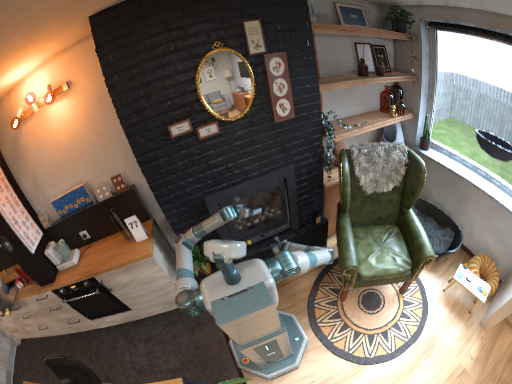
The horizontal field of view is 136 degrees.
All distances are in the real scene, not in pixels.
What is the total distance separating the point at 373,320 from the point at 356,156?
140.0cm

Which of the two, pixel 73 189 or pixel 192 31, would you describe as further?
pixel 73 189

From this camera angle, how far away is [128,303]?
1534 mm

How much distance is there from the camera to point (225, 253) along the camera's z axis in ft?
2.328

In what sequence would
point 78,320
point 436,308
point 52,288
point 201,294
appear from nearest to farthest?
point 201,294 → point 52,288 → point 436,308 → point 78,320

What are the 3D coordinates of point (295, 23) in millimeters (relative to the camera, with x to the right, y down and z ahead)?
(242, -1032, 1026)

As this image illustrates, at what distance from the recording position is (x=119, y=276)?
53.32 inches

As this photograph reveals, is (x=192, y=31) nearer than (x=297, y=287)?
Yes

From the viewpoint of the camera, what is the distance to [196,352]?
1.490 meters

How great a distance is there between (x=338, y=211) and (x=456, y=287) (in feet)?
5.182

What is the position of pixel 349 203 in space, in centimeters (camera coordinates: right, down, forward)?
(76.0, 9.3, 164.2)

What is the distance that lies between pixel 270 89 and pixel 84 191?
60.75 inches

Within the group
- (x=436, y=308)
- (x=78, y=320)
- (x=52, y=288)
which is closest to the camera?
(x=52, y=288)

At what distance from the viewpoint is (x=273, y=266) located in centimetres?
89.7

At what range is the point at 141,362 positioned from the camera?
139.0cm

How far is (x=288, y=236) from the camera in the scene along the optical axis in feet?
5.988

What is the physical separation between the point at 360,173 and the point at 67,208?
94.47 inches

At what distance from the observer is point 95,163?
1.298 meters

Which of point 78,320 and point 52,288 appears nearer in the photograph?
point 52,288

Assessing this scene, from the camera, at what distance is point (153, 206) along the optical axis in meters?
1.667

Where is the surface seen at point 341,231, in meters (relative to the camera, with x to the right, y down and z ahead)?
(0.655, 0.303, 1.549)

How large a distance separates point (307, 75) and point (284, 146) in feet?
1.696

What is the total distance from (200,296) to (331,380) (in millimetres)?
1315
